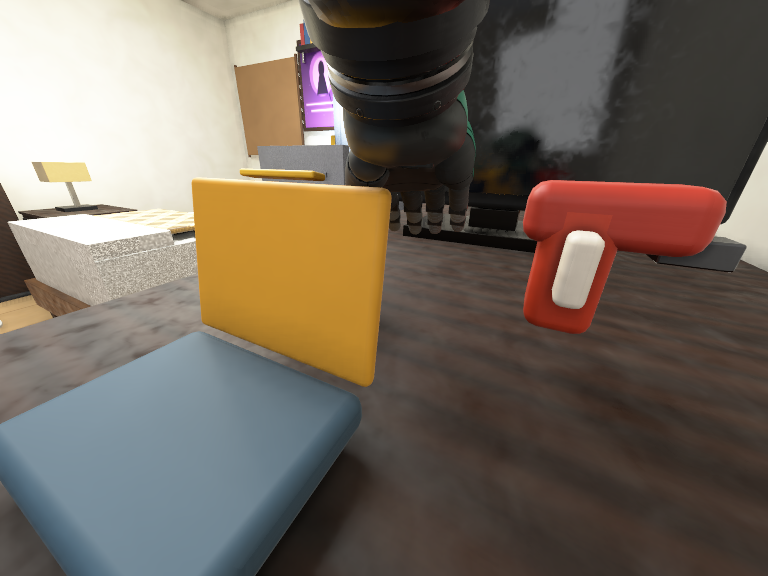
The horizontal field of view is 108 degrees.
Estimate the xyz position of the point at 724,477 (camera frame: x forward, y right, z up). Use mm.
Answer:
(181, 220, -122)

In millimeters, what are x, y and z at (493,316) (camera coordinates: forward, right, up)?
(372, 145, -38)

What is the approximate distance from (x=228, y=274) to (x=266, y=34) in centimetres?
444.0

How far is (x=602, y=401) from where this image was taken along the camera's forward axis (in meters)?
0.239

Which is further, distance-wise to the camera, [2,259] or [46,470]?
[2,259]

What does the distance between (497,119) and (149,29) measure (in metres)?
4.158

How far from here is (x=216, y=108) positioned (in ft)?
11.842

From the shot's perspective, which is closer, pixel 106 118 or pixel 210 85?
pixel 106 118

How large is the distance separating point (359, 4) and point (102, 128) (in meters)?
4.067

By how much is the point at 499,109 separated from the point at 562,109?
12.5 centimetres

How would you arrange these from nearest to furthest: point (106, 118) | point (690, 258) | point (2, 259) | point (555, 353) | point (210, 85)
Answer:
point (690, 258) → point (555, 353) → point (2, 259) → point (106, 118) → point (210, 85)

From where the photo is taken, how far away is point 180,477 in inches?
5.31

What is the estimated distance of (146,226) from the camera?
5.360 ft

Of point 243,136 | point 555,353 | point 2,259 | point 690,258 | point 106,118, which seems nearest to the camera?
point 690,258

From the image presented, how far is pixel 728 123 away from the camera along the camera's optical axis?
19.43 inches

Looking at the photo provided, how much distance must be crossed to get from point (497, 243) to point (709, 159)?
386 millimetres

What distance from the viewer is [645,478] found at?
18.0cm

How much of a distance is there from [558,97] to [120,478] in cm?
82.1

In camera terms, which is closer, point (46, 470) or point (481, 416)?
point (46, 470)

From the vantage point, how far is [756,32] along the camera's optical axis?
0.448 m

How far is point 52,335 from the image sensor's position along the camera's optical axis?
0.314 meters

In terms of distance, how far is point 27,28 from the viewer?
2234mm

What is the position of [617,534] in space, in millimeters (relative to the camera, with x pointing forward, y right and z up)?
(152, 126, -133)
